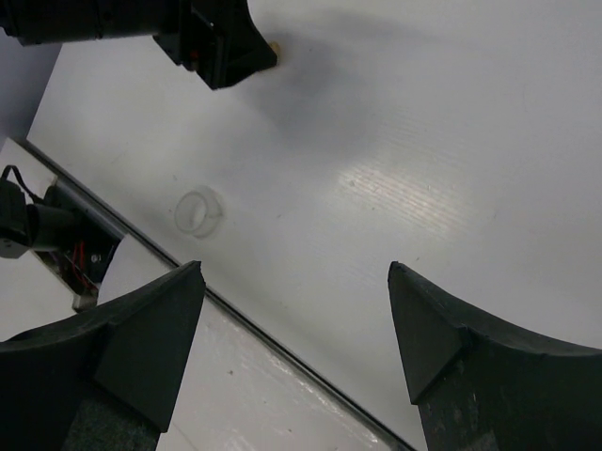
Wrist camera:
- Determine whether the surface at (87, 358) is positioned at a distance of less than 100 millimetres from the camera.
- yes
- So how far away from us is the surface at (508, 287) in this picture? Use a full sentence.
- The camera depth at the surface at (508, 287) is 277 millimetres.
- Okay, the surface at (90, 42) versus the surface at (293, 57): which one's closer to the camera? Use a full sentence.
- Depth-wise, of the surface at (90, 42) and the surface at (293, 57), the nearer is the surface at (293, 57).
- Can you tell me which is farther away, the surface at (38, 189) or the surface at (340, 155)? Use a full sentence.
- In terms of distance to the camera, between the surface at (38, 189) and the surface at (340, 155) the larger belongs to the surface at (38, 189).
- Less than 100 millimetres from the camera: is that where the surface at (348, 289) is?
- no
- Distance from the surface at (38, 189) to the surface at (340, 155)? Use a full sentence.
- As the crow flies, the surface at (340, 155) to the surface at (38, 189) is 527 millimetres.
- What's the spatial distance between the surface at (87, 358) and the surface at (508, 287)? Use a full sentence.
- Between the surface at (87, 358) and the surface at (508, 287), the distance is 283 millimetres.
